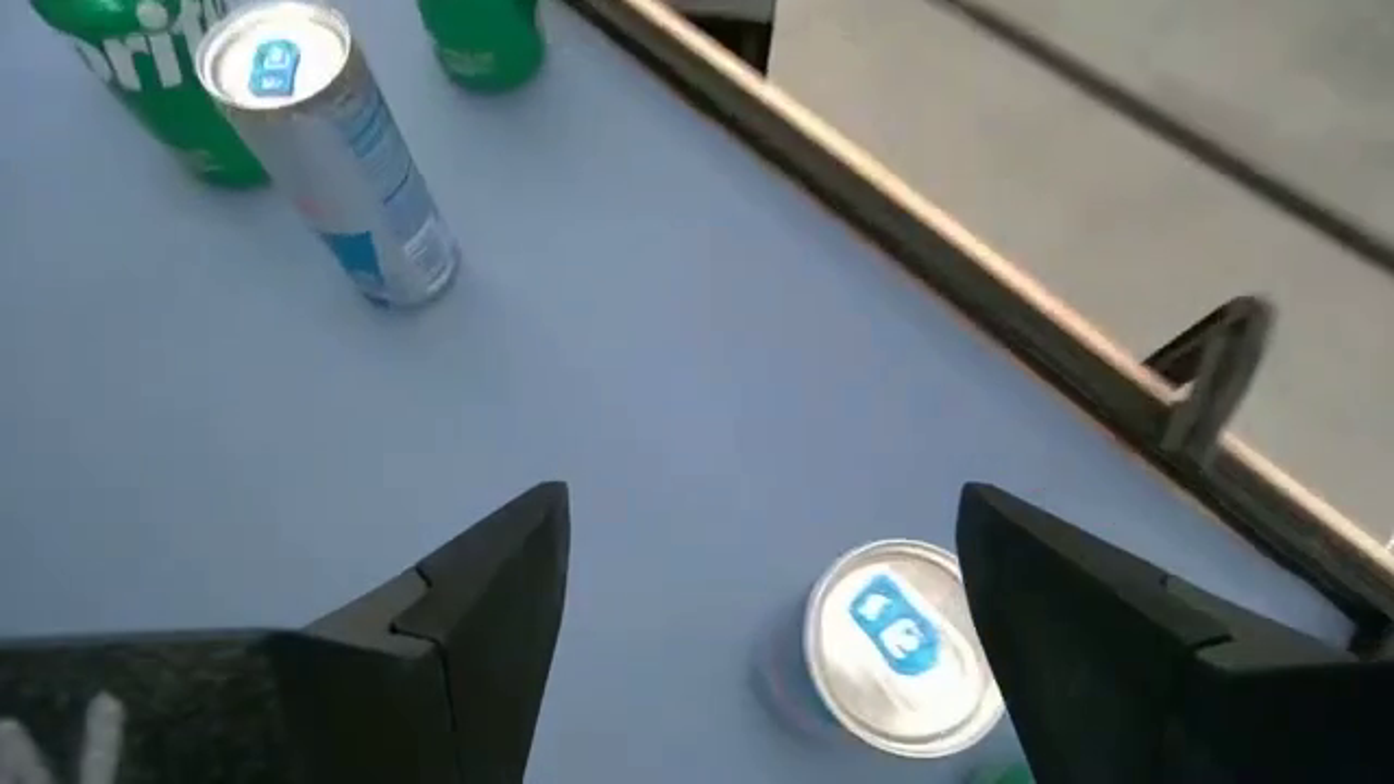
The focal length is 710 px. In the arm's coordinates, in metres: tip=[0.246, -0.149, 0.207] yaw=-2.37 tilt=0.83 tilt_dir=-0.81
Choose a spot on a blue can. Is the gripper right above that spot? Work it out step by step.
Blue can: at (902, 650)
Spot straight below the gripper: (727, 656)
Gap right in the picture ≈ 0.039 m
Gap up in the picture ≈ -0.009 m
Picture right, in the arm's axes = (cos(yaw), sin(yaw)) = (cos(-2.37), sin(-2.37)) = (-0.717, -0.697)
Picture up, in the arm's axes = (-sin(yaw), cos(yaw)) = (0.697, -0.717)
Move = gap right × picture right + gap up × picture up = 0.039 × (-0.717, -0.697) + (-0.009) × (0.697, -0.717) = (-0.034, -0.021) m
Target = tip + move = (0.246, -0.149) + (-0.034, -0.021) = (0.212, -0.170) m
Distance to move = √((-0.034)² + (-0.021)²) = 0.040 m
Lined up (within 0.02 m)? 0.040 ≥ 0.02, so no
